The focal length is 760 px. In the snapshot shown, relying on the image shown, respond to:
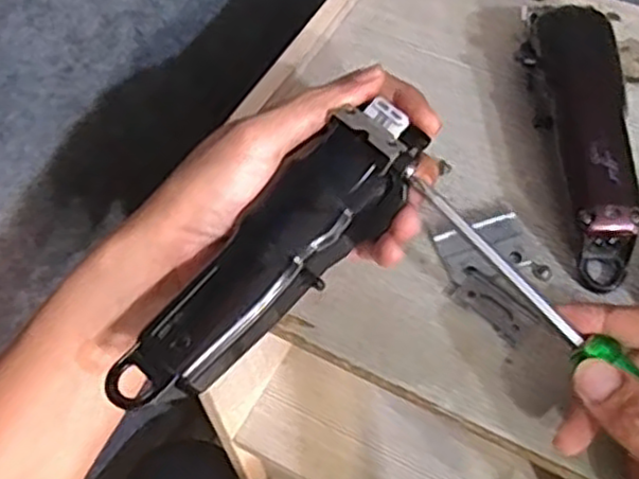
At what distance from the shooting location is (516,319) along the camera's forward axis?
370mm

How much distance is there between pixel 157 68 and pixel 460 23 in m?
0.243

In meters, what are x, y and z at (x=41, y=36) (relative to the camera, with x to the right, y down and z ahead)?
(-0.169, -0.124, 0.476)

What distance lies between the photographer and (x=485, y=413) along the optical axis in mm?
344

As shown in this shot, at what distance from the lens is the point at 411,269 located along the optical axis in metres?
0.391

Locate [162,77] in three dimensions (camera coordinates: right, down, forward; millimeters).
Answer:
(-122, -126, 603)

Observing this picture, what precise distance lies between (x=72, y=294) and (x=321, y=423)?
1.055ft

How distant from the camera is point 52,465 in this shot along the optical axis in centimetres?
36.3

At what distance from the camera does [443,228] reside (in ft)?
1.298

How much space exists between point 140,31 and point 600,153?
34.7 cm

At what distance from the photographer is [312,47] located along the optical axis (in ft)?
1.538

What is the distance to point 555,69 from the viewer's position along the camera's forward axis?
0.407 metres

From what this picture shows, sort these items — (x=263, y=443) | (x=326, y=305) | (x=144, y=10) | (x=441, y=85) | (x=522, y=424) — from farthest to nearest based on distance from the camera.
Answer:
1. (x=263, y=443)
2. (x=144, y=10)
3. (x=441, y=85)
4. (x=326, y=305)
5. (x=522, y=424)

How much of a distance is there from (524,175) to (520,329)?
0.307 feet

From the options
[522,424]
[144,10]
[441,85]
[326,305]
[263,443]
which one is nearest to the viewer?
[522,424]

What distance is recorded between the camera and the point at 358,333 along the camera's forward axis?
37.5cm

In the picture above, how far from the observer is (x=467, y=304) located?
373mm

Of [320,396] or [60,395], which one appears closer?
[60,395]

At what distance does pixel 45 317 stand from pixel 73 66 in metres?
0.216

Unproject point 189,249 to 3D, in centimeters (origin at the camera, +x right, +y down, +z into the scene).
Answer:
(-6.0, 0.5, 35.3)

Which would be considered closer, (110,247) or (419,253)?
(110,247)

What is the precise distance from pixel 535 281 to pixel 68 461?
243 mm

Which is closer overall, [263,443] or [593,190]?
[593,190]
